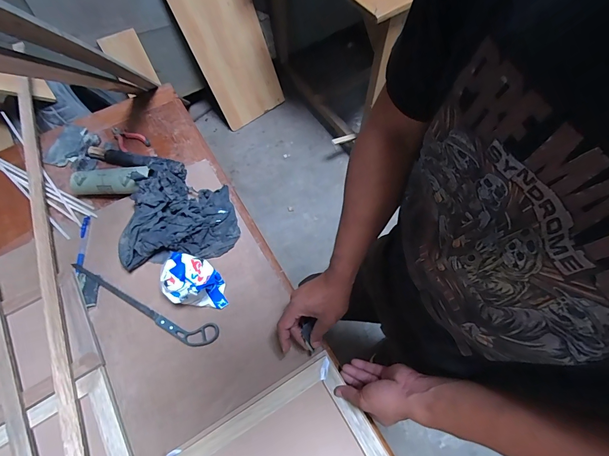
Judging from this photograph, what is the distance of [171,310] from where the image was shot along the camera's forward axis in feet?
1.996

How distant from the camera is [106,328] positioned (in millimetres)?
596

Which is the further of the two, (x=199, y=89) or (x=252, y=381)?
(x=199, y=89)

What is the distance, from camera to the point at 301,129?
1.792 meters

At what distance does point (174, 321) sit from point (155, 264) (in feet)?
0.424

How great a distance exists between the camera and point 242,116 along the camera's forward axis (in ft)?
5.767

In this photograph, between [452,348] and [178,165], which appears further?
[178,165]

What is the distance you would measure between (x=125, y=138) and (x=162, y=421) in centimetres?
63.8

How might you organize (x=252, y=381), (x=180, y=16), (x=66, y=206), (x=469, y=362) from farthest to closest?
(x=180, y=16) > (x=66, y=206) > (x=252, y=381) > (x=469, y=362)

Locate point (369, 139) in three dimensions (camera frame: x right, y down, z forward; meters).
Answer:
(0.082, -0.111, 0.409)

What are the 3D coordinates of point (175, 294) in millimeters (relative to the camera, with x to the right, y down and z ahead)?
(-231, 119, 584)

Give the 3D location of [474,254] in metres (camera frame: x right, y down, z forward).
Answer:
(0.150, 0.023, 0.288)

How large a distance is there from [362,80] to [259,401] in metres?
1.636

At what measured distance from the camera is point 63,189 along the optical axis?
754 millimetres

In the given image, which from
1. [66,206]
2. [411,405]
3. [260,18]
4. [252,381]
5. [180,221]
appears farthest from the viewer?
[260,18]

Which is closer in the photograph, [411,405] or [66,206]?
[411,405]

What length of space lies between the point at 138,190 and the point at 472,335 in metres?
0.652

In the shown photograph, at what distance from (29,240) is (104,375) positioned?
0.364m

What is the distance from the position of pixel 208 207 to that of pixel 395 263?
380mm

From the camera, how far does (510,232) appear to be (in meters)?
0.256

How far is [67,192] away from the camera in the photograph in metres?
0.751

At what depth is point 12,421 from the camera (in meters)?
0.517

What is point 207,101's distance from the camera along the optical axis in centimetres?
180.0
